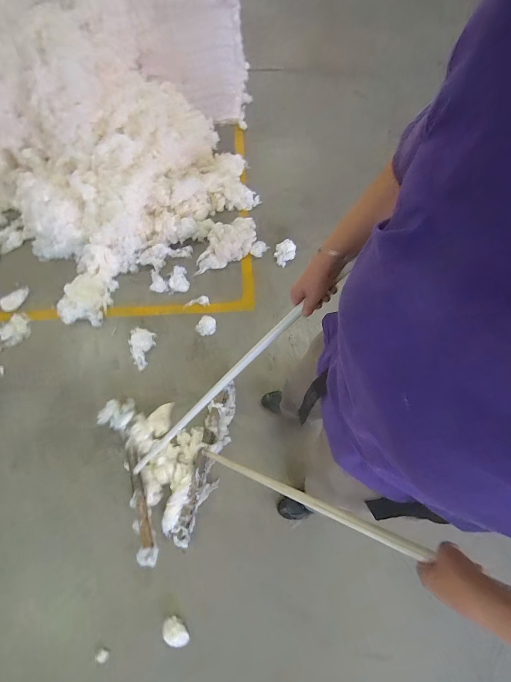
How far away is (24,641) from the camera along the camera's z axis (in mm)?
1085

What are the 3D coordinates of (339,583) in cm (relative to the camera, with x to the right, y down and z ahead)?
(29.5, 85.5, 114.1)

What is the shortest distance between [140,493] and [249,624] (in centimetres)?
56.0

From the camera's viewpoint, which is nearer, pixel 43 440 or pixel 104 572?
pixel 104 572

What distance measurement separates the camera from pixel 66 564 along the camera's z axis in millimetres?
1151

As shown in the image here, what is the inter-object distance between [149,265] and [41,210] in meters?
0.518

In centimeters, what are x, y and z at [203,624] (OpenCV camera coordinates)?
(-17.2, 92.9, 106.1)

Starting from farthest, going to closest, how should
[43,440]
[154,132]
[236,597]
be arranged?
[154,132] → [43,440] → [236,597]

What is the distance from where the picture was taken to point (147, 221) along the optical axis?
1522mm

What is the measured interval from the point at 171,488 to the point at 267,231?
132.2 cm

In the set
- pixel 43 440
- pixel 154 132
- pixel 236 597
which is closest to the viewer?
pixel 236 597

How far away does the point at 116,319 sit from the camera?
146.1 centimetres

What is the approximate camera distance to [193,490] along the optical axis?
116.2 cm

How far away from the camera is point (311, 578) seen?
1.145 m

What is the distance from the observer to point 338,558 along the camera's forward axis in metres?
1.180

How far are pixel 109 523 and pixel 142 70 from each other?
2.105 meters

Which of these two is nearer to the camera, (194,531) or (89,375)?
(194,531)

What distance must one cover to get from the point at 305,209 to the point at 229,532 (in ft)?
4.958

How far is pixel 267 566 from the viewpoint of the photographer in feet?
3.813

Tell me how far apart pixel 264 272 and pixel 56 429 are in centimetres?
110.5

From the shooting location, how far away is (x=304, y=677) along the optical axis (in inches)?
39.01

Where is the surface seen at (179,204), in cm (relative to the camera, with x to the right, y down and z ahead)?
(-36.9, -66.6, 157.6)

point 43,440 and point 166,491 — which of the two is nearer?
point 166,491
